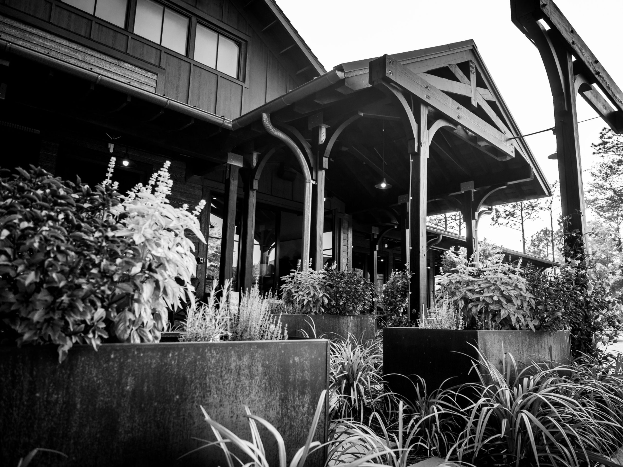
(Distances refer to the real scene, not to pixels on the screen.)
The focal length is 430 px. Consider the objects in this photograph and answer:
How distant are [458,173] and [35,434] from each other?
8.95 meters

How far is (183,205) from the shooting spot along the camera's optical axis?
1.73 meters

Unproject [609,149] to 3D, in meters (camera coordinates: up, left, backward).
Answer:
(3.54, -12.59, -18.14)

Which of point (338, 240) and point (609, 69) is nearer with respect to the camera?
point (609, 69)

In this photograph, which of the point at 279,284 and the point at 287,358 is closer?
the point at 287,358

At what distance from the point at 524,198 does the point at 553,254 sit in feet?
4.41

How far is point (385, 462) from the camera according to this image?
2113 millimetres

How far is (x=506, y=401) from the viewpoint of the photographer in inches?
92.7

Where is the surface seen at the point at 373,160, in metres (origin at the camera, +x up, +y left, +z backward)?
(1.57, -1.33, -9.23)

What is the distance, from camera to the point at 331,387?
289 cm

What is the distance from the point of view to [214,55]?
305 inches

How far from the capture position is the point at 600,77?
5758 mm

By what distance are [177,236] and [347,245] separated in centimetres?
895

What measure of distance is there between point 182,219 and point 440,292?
8.23 ft

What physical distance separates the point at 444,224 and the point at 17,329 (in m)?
26.1

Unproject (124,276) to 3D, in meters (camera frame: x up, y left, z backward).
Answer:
(-0.15, 0.65, -1.50)

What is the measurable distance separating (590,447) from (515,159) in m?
6.71

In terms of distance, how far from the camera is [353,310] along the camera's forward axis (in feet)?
15.9

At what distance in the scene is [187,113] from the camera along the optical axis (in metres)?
5.64

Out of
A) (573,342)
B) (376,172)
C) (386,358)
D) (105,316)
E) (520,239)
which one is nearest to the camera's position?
(105,316)

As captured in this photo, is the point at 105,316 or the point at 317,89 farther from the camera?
the point at 317,89

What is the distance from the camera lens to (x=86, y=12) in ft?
20.6

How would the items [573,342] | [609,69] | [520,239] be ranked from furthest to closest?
[520,239], [609,69], [573,342]
